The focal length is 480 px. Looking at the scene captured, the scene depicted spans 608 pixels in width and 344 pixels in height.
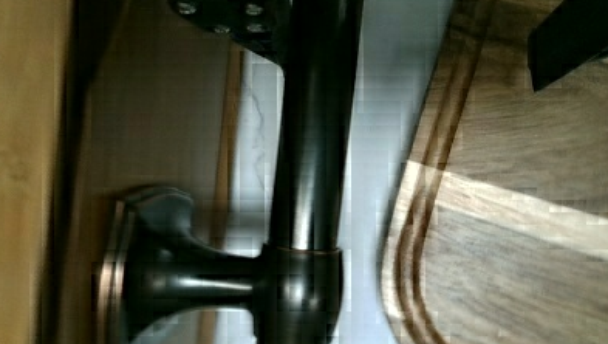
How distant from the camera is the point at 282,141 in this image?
14.3cm

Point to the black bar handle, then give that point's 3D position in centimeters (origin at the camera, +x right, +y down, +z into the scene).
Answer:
[313, 144], at (0.3, -0.8, 13.9)

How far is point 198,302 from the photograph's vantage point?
0.140 m

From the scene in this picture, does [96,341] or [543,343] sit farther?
[543,343]

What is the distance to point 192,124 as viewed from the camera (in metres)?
0.175

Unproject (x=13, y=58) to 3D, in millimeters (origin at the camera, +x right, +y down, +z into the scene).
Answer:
(-62, -24, 104)

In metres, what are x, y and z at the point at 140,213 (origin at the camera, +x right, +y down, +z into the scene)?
(-0.046, 0.011, 0.135)

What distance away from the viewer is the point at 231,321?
222mm

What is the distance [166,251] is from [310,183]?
0.046 meters

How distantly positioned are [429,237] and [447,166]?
31mm

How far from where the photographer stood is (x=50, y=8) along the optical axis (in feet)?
0.337

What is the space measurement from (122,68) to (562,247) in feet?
0.569

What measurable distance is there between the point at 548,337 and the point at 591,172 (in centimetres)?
6.8

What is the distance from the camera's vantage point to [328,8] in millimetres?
137

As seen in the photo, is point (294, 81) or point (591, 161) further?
point (591, 161)

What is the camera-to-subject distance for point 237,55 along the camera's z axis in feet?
0.707

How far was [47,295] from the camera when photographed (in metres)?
0.106

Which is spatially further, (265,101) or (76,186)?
(265,101)
